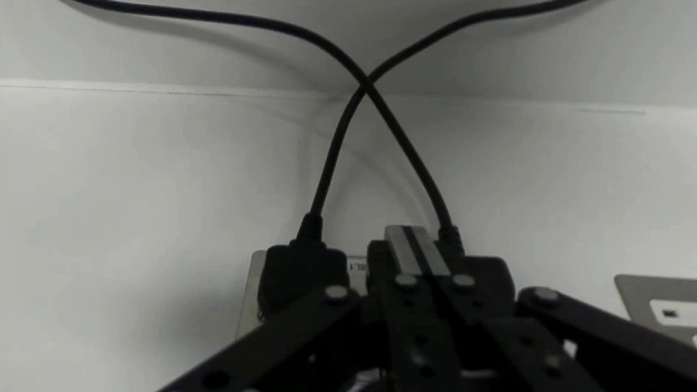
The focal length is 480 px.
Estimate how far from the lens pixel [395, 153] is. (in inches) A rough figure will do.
Pixel [395, 153] sits about 14 in away.
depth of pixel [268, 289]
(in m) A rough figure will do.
The depth is 0.24 m.
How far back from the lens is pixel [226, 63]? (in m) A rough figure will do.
About 0.38 m from the camera.
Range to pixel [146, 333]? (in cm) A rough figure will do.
Depth: 24 cm.
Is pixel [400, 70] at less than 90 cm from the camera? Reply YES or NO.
YES
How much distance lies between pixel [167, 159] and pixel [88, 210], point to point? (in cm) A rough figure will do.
They're about 6 cm apart.
